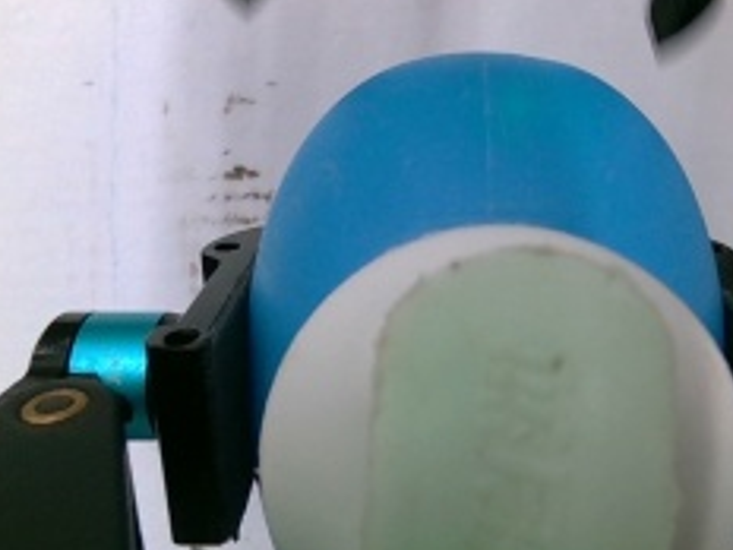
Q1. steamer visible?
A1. No.

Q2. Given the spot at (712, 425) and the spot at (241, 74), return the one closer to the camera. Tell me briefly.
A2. The spot at (712, 425) is closest.

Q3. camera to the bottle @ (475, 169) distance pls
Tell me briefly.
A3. It's 7.7 cm away.

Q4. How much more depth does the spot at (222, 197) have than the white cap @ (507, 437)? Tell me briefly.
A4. 26.7 cm.

